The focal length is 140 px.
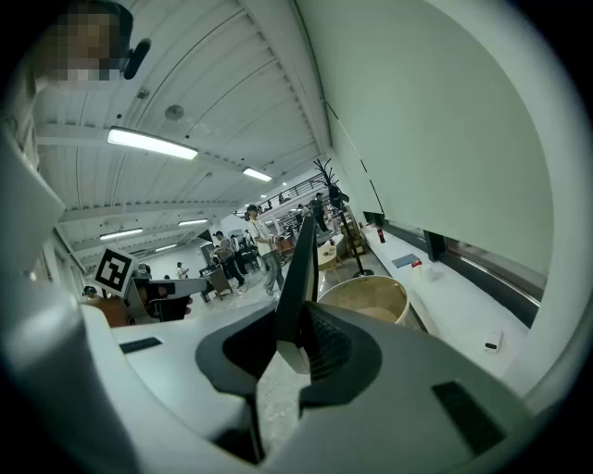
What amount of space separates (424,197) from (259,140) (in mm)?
2876

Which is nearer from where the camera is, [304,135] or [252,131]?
[252,131]

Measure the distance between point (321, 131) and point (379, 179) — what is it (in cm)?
202.0

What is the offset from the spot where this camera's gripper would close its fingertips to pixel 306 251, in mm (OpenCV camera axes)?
(16, -37, 16)

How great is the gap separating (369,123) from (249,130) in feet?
6.729

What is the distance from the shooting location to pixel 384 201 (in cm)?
141.5

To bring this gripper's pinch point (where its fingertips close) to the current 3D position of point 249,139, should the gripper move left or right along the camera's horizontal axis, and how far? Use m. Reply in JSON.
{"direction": "left", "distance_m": 0.877}

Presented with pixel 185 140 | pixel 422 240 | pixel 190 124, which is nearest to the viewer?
pixel 422 240

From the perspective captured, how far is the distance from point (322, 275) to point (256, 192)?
3.901 metres

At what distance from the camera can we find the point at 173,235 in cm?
426.3

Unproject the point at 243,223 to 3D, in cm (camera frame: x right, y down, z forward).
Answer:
(-193.8, -37.3, 494.0)

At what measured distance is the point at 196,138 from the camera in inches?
64.71

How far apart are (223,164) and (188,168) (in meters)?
0.712

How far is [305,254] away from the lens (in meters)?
0.120

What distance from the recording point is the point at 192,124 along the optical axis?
136.4 cm

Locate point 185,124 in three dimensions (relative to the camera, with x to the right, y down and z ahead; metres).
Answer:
(-1.487, -1.476, 1.297)

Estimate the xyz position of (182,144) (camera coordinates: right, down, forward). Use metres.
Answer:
(-1.452, -1.143, 1.323)

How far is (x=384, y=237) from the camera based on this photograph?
6.054 feet

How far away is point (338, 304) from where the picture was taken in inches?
41.94

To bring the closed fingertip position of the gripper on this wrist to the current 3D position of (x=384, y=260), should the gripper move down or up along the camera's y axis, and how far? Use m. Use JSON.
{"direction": "down", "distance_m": 0.270}

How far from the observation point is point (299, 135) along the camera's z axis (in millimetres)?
2834

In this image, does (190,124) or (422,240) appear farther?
(190,124)

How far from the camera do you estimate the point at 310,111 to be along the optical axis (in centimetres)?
184.5

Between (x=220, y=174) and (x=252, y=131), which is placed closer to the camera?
(x=252, y=131)

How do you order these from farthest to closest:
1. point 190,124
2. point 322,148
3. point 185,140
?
point 322,148
point 185,140
point 190,124

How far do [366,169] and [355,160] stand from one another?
1.194ft

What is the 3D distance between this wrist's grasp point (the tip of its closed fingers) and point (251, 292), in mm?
3403
